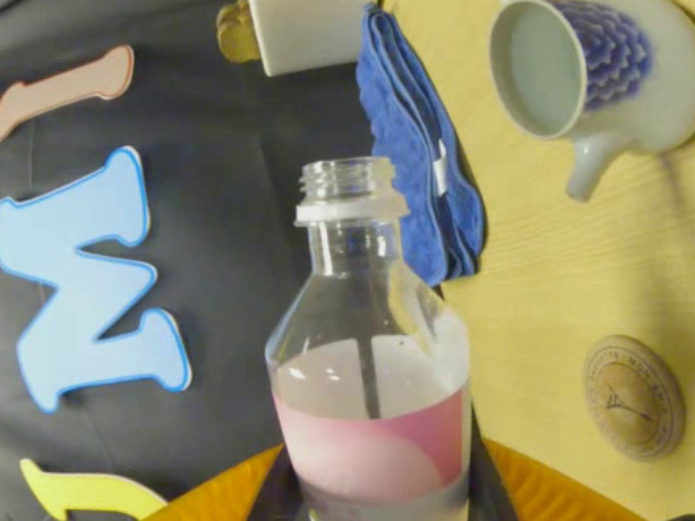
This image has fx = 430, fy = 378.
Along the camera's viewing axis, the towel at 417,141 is 0.44 metres out.
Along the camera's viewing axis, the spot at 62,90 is 0.57 metres out.
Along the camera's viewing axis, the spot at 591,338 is 0.26 metres out.
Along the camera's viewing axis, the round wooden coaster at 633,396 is 0.21 metres out.
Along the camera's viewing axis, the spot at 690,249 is 0.16 metres out.
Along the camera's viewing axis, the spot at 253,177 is 0.57 metres out.
